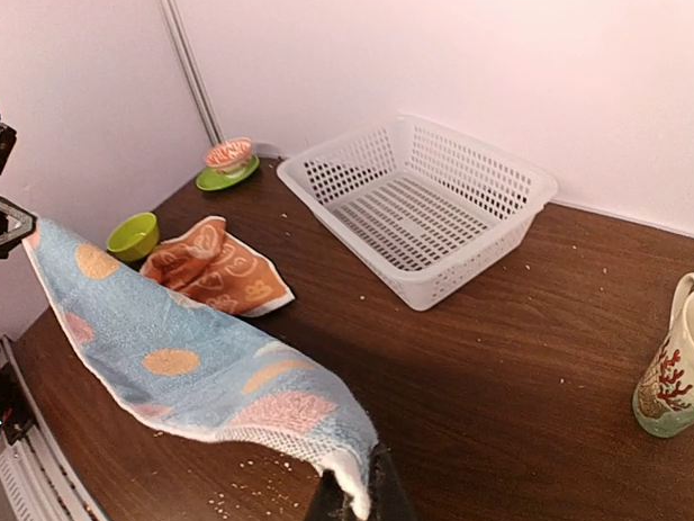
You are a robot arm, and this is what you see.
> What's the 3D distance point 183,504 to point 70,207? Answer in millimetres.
Roughly 670 millimetres.
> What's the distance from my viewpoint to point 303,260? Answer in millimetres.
Somewhere near 567 millimetres.
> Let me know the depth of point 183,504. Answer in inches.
Roughly 12.6 inches from the viewpoint.
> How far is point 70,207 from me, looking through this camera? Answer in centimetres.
67.6 centimetres, roughly.
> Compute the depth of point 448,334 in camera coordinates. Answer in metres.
0.423 metres, roughly.
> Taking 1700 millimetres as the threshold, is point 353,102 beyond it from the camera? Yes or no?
no
